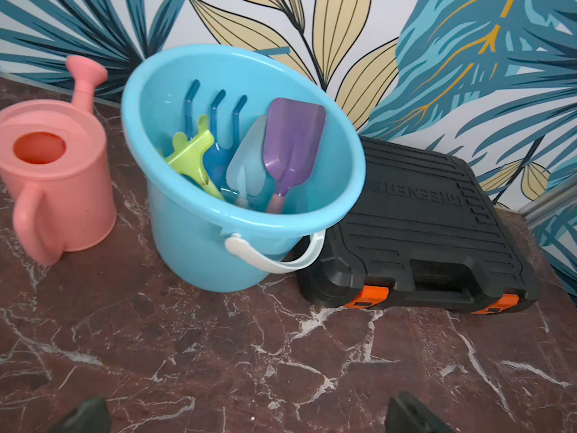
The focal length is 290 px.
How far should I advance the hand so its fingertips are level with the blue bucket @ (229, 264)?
178 millimeters
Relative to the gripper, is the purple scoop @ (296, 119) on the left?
Nope
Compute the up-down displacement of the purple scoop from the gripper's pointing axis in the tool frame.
Up 52 millimeters
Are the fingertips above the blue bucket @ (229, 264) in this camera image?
Nope
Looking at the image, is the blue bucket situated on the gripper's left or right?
Left
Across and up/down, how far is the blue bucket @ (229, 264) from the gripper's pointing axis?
Left 17 millimeters, then down 60 millimeters
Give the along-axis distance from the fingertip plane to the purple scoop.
291 millimeters
